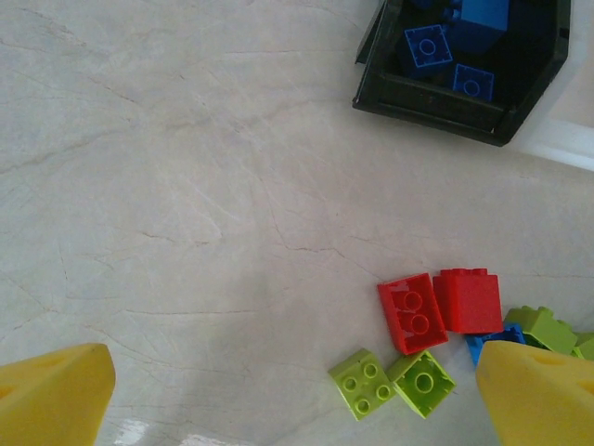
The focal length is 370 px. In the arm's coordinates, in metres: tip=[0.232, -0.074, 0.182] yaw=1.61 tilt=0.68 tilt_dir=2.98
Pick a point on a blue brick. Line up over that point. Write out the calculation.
Blue brick: at (423, 53)
Spot straight below the gripper: (257, 323)
Offset right in the image ≈ 0.123 m
Offset up in the image ≈ 0.198 m
Image right, in the arm's axes = (cos(yaw), sin(yaw)) = (cos(1.61), sin(1.61)) = (-0.039, 0.999)
Image up, in the arm's axes = (-sin(yaw), cos(yaw)) = (-0.999, -0.039)
Move = offset right × image right + offset up × image up = 0.123 × (-0.039, 0.999) + 0.198 × (-0.999, -0.039) = (-0.203, 0.115) m
New position = tip + move = (0.232, -0.074) + (-0.203, 0.115) = (0.029, 0.041) m
Distance to move = √((-0.203)² + 0.115²) = 0.233 m
Lined up already (within 0.02 m)? 0.233 ≥ 0.02, so no
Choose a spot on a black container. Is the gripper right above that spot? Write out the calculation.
Black container: at (529, 56)
Spot straight below the gripper: (257, 323)
Offset right in the image ≈ 0.183 m
Offset up in the image ≈ 0.179 m
Image right, in the arm's axes = (cos(yaw), sin(yaw)) = (cos(1.61), sin(1.61)) = (-0.039, 0.999)
Image up, in the arm's axes = (-sin(yaw), cos(yaw)) = (-0.999, -0.039)
Move = offset right × image right + offset up × image up = 0.183 × (-0.039, 0.999) + 0.179 × (-0.999, -0.039) = (-0.186, 0.176) m
New position = tip + move = (0.232, -0.074) + (-0.186, 0.176) = (0.046, 0.102) m
Distance to move = √((-0.186)² + 0.176²) = 0.256 m
Lined up (within 0.02 m)? 0.256 ≥ 0.02, so no
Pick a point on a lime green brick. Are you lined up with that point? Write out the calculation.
Lime green brick: at (359, 376)
Spot straight below the gripper: (257, 323)
Offset right in the image ≈ 0.066 m
Offset up in the image ≈ -0.035 m
Image right, in the arm's axes = (cos(yaw), sin(yaw)) = (cos(1.61), sin(1.61)) = (-0.039, 0.999)
Image up, in the arm's axes = (-sin(yaw), cos(yaw)) = (-0.999, -0.039)
Move = offset right × image right + offset up × image up = 0.066 × (-0.039, 0.999) + (-0.035) × (-0.999, -0.039) = (0.032, 0.067) m
New position = tip + move = (0.232, -0.074) + (0.032, 0.067) = (0.264, -0.007) m
Distance to move = √(0.032² + 0.067²) = 0.074 m
Lined up (within 0.02 m)? 0.074 ≥ 0.02, so no
